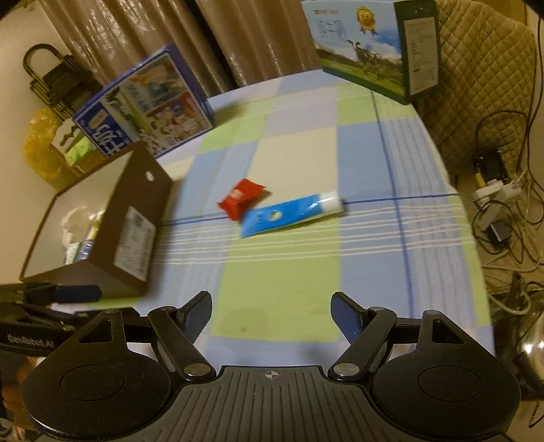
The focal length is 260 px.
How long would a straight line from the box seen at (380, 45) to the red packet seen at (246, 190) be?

Around 351 mm

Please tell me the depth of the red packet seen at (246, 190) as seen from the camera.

Around 362 mm

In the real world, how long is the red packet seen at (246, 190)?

Around 62 mm

